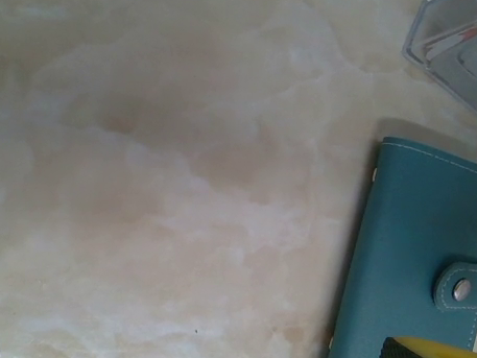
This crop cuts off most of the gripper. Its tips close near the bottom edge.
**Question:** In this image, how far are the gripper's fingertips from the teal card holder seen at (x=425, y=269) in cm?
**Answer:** 12.7

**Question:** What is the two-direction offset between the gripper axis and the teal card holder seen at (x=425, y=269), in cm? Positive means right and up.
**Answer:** 10.0, -2.8

